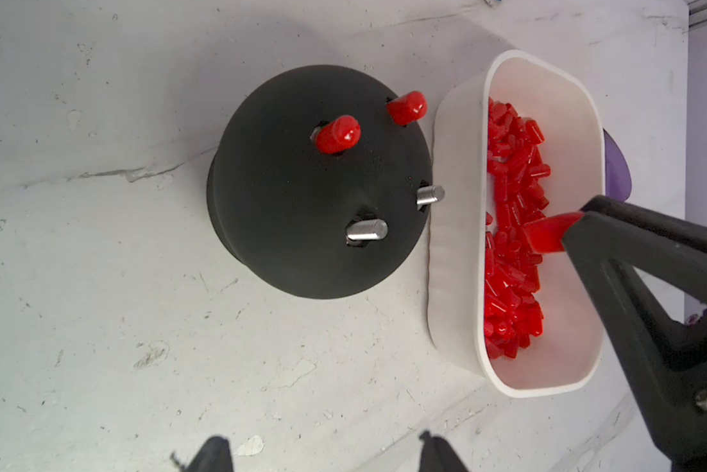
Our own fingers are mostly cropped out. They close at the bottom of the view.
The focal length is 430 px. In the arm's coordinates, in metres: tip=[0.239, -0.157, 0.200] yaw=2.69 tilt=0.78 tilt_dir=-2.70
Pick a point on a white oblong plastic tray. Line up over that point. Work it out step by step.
White oblong plastic tray: pixel (555, 368)
Going straight down, the gripper lands at: (165, 344)
Offset right in the image: about 0.309 m
Offset up in the image: about -0.039 m
Image right, in the arm's axes = (cos(yaw), sin(yaw)) = (cos(2.69), sin(2.69)) = (-0.900, 0.436)
Image up, in the arm's axes = (-sin(yaw), cos(yaw)) = (-0.436, -0.900)
Move = offset right * image right + offset up * image up = 0.309 * (-0.900, 0.436) + (-0.039) * (-0.436, -0.900) = (-0.261, 0.170) m
Goal = tip + move = (0.239, -0.157) + (-0.261, 0.170) = (-0.022, 0.013) m
Length of the move = sqrt((-0.261)^2 + 0.170^2) = 0.311 m
Lined up to begin with (within 0.02 m)? 0.311 >= 0.02, so no
